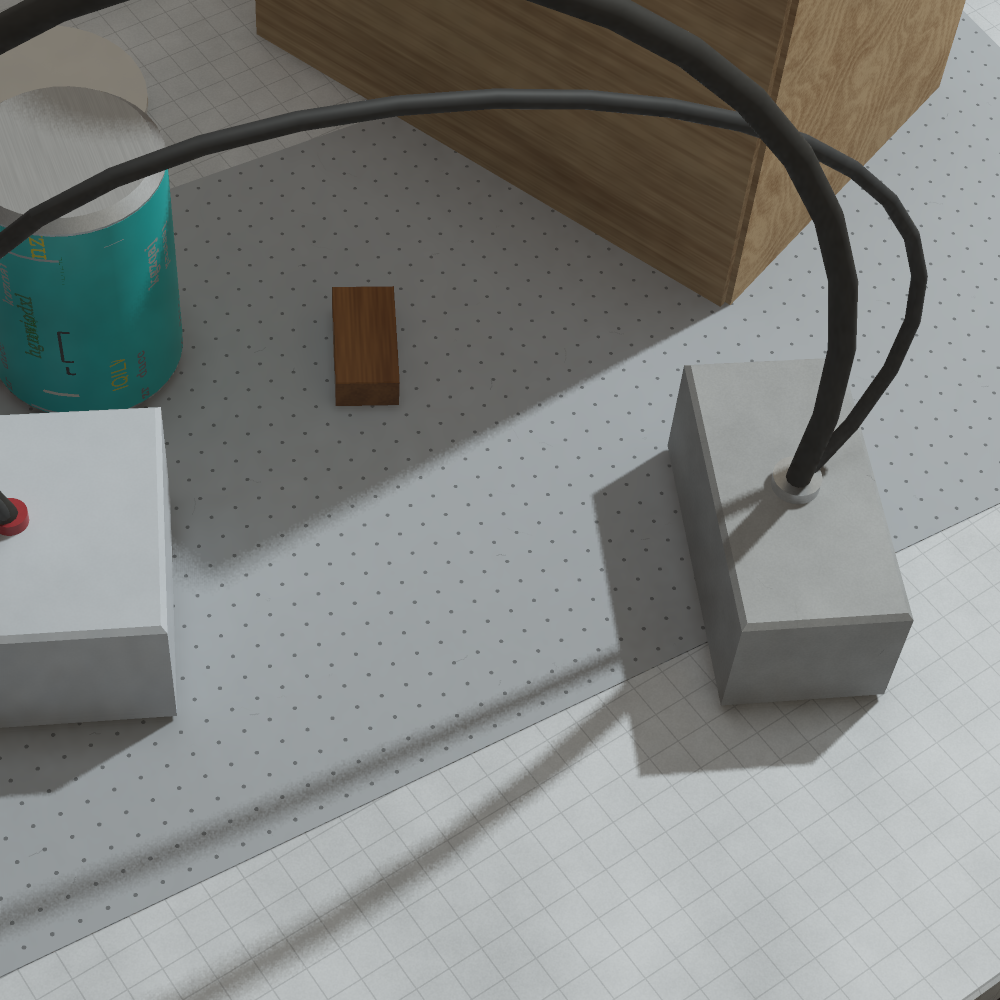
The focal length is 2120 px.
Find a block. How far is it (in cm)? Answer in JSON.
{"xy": [365, 346], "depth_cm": 83.0}
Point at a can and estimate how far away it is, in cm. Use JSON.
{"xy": [87, 262], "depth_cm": 74.6}
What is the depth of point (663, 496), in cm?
81.4
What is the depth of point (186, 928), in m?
0.697
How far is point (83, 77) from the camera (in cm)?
92.6
